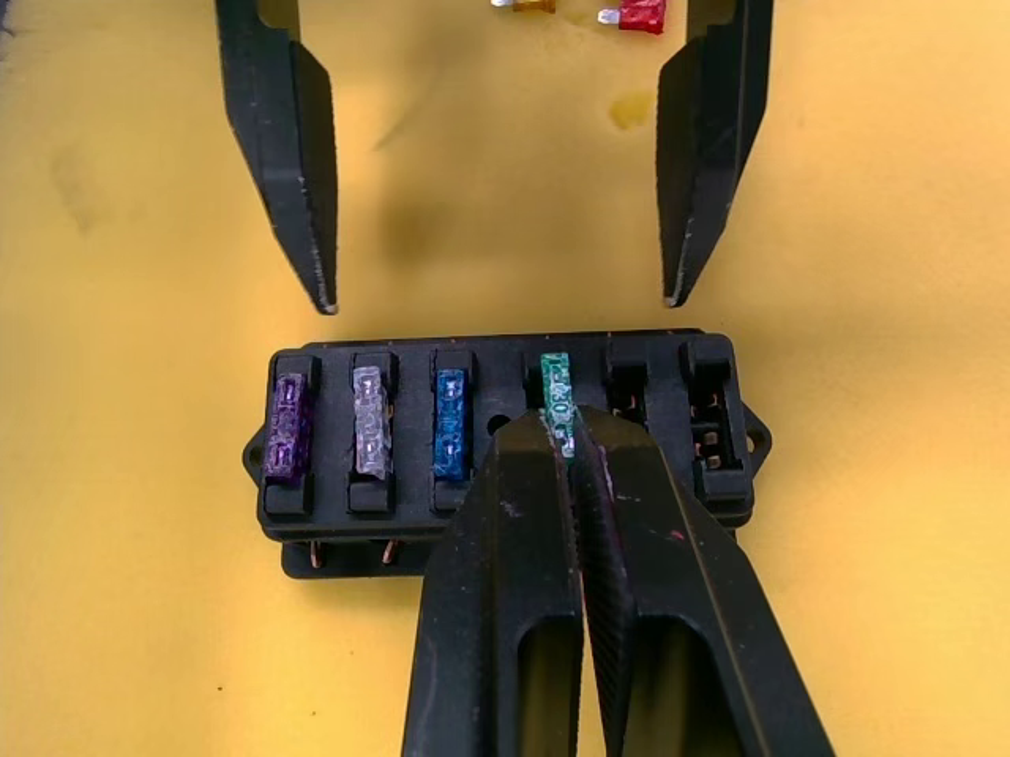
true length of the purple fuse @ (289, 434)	2.0 centimetres.
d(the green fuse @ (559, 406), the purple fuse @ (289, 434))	4.9 centimetres.
